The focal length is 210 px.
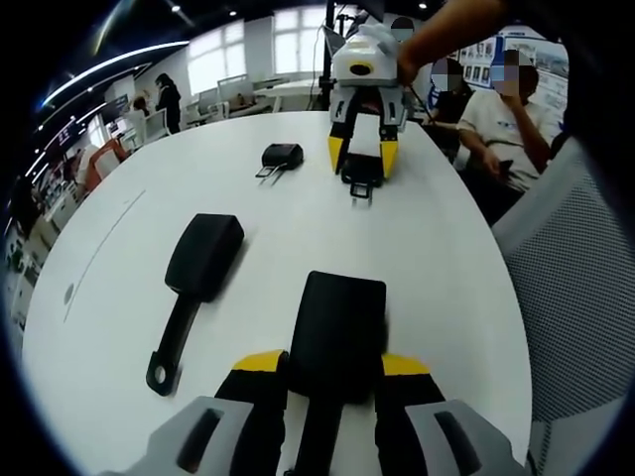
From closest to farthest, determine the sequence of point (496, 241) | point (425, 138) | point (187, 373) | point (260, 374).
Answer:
point (260, 374), point (187, 373), point (496, 241), point (425, 138)

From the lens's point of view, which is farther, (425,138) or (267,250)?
(425,138)

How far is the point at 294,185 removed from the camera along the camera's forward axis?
0.795ft

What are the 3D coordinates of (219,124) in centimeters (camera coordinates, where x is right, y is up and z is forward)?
(-35.7, 44.5, 53.3)

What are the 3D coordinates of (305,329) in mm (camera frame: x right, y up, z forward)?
(-12, -39, 110)

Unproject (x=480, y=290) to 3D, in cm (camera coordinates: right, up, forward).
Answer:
(13.6, -2.9, 14.9)

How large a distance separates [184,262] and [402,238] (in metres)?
0.189

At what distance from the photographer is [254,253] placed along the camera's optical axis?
0.572ft

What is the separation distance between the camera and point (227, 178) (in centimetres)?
26.2

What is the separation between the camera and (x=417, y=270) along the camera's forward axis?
6.43 inches

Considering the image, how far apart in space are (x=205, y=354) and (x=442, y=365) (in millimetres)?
161

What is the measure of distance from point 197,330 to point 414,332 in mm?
155

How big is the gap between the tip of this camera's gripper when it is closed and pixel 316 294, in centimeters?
3.9

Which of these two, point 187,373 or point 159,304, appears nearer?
point 187,373

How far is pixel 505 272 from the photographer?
0.524 feet

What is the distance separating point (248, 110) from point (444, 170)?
2.678m

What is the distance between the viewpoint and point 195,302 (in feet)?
0.458

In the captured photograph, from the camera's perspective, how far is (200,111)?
2482 mm

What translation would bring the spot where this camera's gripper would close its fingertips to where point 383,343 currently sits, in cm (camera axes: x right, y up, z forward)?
(3.4, 0.2, 1.1)

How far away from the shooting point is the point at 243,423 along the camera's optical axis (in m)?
0.047

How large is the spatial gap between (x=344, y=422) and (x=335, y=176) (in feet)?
0.849

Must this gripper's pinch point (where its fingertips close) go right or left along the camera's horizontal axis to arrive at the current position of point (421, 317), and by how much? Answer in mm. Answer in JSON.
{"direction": "right", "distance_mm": 65}

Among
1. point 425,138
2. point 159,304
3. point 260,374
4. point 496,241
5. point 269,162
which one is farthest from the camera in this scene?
point 425,138

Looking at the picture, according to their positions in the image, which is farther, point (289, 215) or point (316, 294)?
point (289, 215)

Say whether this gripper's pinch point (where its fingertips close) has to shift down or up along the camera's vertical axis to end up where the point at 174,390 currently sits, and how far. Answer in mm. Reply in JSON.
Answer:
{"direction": "down", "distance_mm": 34}

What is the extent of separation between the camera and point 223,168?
288 millimetres

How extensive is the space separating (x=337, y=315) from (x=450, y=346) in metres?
0.088
